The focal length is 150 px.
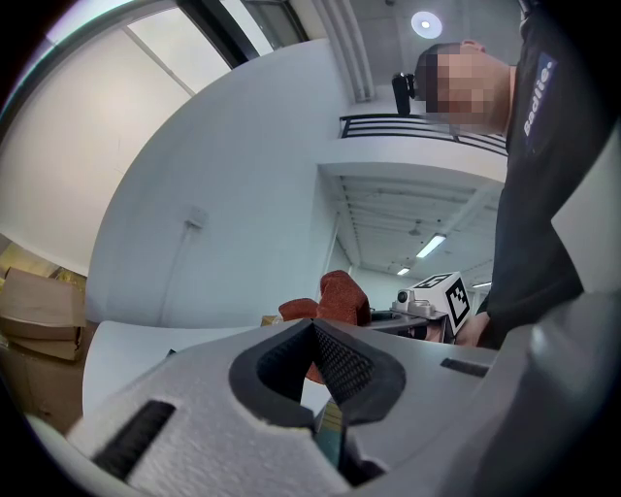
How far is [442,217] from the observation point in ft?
5.716

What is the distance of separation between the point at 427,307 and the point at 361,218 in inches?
103.85

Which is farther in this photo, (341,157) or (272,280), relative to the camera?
(341,157)

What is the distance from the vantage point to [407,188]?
5.267 feet

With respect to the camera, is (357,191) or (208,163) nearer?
(208,163)

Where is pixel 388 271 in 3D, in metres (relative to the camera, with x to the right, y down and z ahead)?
(2.445, 0.761, 4.279)

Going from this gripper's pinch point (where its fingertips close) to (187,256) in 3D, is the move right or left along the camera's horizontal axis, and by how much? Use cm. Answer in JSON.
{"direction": "left", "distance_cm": 57.1}

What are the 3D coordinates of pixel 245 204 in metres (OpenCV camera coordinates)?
(-0.388, -0.253, 0.800)

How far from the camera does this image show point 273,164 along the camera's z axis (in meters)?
0.934

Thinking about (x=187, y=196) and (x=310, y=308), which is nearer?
(x=310, y=308)

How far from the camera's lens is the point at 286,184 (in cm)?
110.6

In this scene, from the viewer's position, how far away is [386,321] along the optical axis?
0.488 ft

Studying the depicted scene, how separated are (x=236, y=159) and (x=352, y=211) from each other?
6.965ft

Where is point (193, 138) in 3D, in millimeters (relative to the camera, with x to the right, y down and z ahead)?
(-523, -486, 455)

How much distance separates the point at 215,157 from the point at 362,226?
2.694 meters

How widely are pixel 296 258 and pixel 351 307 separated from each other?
1.283 meters

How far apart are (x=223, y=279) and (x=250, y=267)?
0.668 ft

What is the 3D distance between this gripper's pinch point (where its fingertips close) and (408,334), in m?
0.112

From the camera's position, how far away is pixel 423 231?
2220 mm

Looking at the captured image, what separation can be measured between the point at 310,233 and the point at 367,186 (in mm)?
1055

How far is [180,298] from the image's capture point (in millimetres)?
528

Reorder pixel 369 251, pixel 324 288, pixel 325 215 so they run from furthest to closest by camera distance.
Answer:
pixel 369 251 → pixel 325 215 → pixel 324 288

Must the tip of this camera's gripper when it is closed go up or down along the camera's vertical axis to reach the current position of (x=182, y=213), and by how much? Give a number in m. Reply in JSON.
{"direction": "up", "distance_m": 0.202}

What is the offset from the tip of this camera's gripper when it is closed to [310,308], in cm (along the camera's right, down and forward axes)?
(-0.9, 2.5, 7.0)

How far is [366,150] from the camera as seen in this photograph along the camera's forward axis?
1.283 metres

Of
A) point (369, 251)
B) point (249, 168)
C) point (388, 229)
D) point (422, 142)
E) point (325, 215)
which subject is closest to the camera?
point (249, 168)

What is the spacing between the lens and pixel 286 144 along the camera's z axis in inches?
39.77
